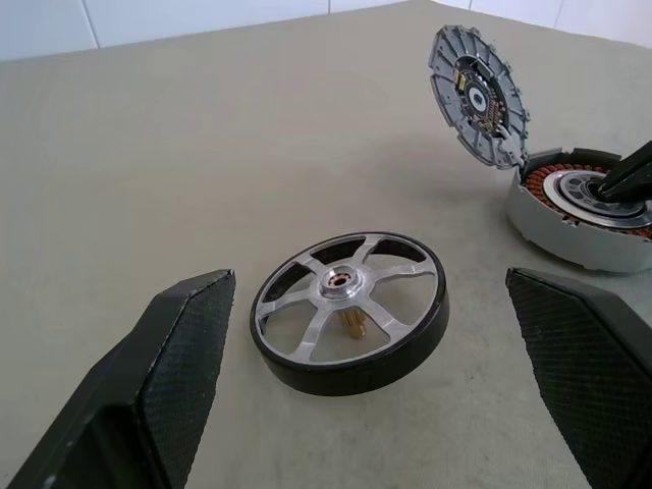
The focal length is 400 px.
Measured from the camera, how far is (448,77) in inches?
9.25

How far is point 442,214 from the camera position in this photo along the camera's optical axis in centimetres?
24.9

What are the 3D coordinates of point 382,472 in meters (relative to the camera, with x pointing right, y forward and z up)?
(0.019, 0.135, -0.075)

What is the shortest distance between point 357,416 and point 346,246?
78 mm

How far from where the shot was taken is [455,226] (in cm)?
24.0

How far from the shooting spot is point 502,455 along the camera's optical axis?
0.456ft

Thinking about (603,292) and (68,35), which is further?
(68,35)

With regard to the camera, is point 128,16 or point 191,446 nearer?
point 191,446

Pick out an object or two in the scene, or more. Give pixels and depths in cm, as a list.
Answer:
- spoked rotor [352,324]: 16.9 cm

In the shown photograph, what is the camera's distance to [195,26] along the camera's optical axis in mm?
598

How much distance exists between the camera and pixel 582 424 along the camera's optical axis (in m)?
0.073

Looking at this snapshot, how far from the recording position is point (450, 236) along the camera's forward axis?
0.233 meters

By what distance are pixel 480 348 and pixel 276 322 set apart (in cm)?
9.0

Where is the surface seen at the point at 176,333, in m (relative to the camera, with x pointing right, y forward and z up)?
(-0.025, 0.068, -0.014)

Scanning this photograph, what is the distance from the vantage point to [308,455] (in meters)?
0.141

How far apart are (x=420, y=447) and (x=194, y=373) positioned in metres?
0.100

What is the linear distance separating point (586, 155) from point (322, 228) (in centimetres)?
17.4

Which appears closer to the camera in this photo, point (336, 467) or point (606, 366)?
point (606, 366)
